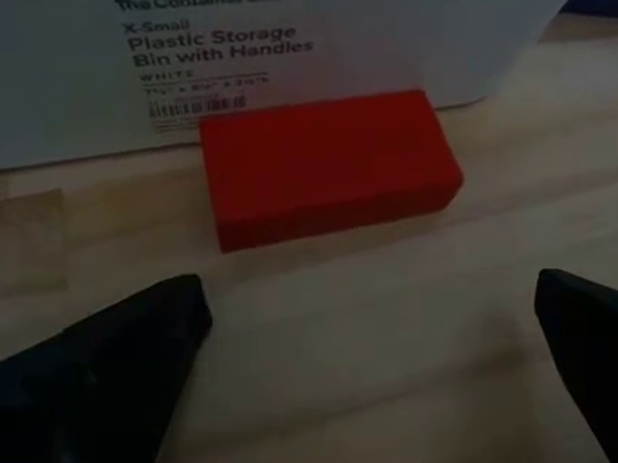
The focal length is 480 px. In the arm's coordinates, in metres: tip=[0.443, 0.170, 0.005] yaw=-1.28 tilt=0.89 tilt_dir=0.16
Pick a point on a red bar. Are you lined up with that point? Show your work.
Red bar: pixel (326, 165)
Spot straight below the gripper: (368, 297)
Error right in the picture ≈ -0.012 m
Error up in the picture ≈ 0.026 m
Picture right, in the arm's axes = (cos(yaw), sin(yaw)) = (cos(-1.28), sin(-1.28)) = (0.287, -0.958)
Picture up, in the arm's axes = (-sin(yaw), cos(yaw)) = (0.958, 0.287)
Move = error right × picture right + error up × picture up = -0.012 × (0.287, -0.958) + 0.026 × (0.958, 0.287) = (0.021, 0.019) m
Target = tip + move = (0.443, 0.170) + (0.021, 0.019) = (0.464, 0.189) m
Length of the move = √(0.021² + 0.019²) = 0.028 m
Lined up (within 0.02 m)? 0.028 ≥ 0.02, so no
